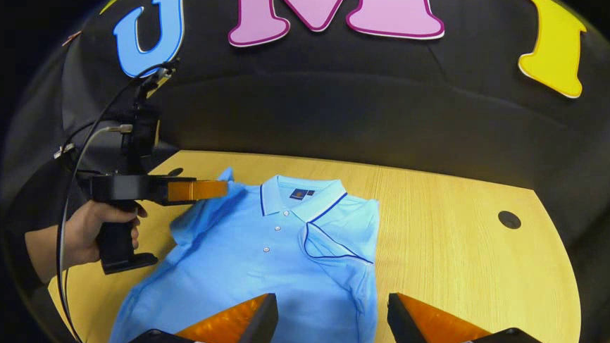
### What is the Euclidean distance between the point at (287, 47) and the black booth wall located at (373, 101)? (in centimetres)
Roughly 18.4 centimetres in a straight line.

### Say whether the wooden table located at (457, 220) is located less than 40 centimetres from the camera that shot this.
yep

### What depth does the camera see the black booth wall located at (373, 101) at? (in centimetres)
Close to 36.8 centimetres.

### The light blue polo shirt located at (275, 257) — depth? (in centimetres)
I'd estimate 28.4 centimetres.

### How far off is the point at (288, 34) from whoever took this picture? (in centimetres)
31.0 centimetres or so.

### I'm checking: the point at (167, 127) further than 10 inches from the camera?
yep

